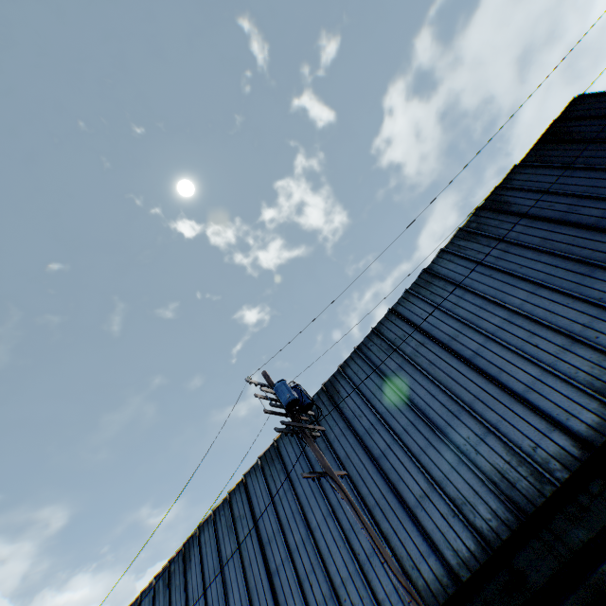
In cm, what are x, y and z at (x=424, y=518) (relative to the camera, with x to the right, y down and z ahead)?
(440, 779, 1095)

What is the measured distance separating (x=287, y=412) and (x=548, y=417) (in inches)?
342

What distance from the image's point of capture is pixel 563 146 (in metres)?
14.7

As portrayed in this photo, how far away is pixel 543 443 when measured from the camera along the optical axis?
32.3 ft

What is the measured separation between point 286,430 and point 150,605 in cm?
1875

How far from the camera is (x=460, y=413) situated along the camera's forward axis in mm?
11891

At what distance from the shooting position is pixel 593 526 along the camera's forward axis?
27.7ft

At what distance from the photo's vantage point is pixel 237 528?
16297mm

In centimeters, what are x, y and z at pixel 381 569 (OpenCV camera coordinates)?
(285, 972, 1105)

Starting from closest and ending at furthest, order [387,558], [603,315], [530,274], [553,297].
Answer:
1. [387,558]
2. [603,315]
3. [553,297]
4. [530,274]

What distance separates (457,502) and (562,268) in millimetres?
9787

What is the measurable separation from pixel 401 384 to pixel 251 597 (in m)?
11.9

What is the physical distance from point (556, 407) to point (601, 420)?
109 cm

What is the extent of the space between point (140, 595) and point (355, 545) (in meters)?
16.1

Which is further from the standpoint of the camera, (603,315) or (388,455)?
(388,455)

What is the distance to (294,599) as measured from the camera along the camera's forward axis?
41.1ft

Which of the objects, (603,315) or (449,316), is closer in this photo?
(603,315)

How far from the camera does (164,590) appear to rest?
17.6 meters

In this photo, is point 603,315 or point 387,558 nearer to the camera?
point 387,558

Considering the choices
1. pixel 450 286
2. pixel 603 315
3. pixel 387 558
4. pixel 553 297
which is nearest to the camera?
pixel 387 558

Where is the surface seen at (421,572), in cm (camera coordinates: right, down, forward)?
(402, 911, 1024)

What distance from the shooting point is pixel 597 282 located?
1104 cm

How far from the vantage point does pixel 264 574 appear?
14.0 m
